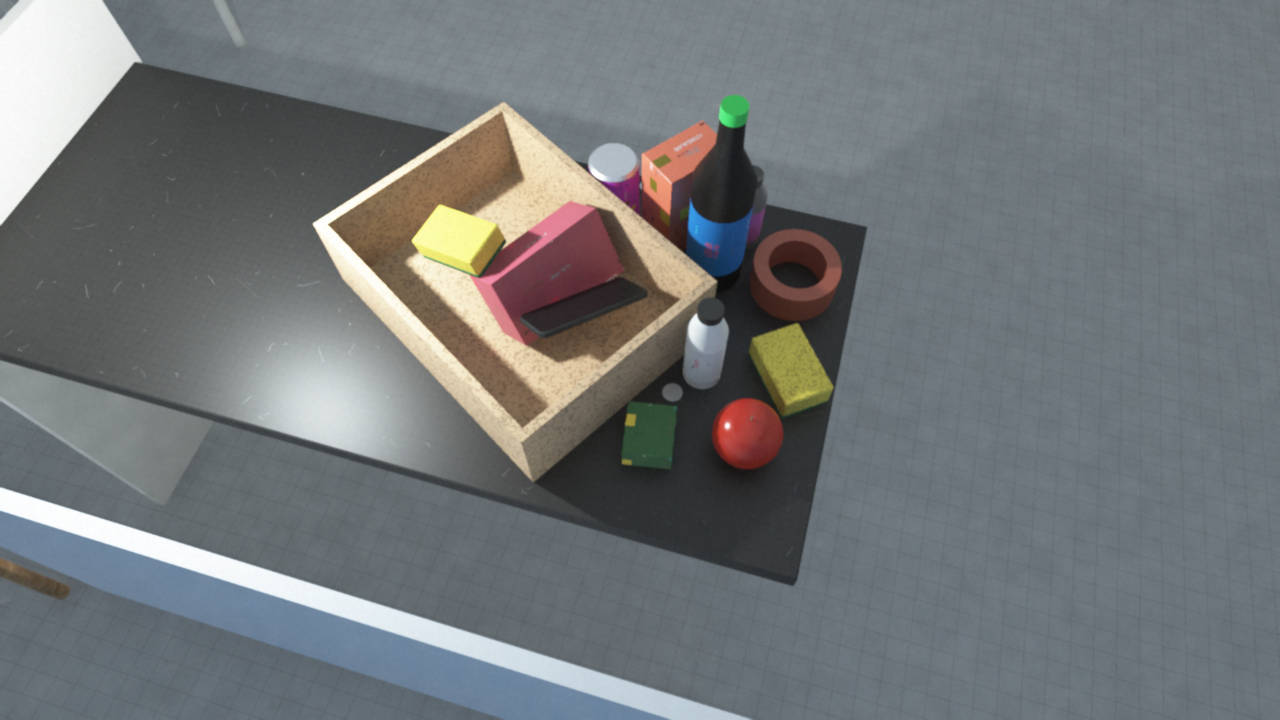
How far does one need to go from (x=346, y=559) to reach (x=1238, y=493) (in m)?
1.788

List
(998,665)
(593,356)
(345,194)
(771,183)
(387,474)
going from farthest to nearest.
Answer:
1. (771,183)
2. (387,474)
3. (998,665)
4. (345,194)
5. (593,356)

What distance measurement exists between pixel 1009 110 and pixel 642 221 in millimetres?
1596

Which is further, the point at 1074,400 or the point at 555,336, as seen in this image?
the point at 1074,400

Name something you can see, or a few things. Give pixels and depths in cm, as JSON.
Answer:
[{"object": "sponge", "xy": [460, 241], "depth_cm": 100.4}]

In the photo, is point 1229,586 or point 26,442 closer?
point 1229,586

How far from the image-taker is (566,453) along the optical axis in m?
1.012

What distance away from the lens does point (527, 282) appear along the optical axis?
101.9 cm

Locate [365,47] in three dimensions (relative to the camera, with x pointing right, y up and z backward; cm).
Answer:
(-75.7, 86.1, -231.1)

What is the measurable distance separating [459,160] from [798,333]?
50.5cm

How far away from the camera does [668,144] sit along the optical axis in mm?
1045

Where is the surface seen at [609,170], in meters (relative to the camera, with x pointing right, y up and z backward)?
(-0.039, 0.242, -1.070)

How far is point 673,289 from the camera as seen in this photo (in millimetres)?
1067

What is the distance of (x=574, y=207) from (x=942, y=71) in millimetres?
1616

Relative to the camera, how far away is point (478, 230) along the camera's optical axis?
1.006 m

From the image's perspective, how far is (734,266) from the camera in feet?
3.561

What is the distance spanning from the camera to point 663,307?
3.646ft

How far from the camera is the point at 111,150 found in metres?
1.244
